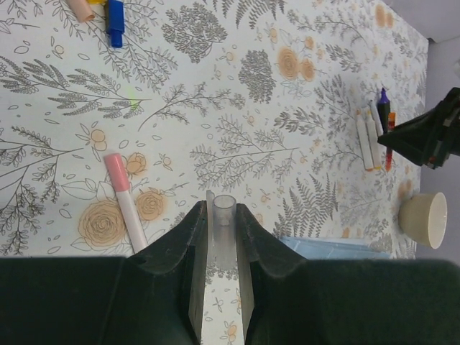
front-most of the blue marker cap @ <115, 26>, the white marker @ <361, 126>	The blue marker cap
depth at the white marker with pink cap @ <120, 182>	0.230 metres
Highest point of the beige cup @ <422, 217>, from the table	0.063 metres
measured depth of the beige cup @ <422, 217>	0.545 metres
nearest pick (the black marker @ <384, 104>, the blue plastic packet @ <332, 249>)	The blue plastic packet
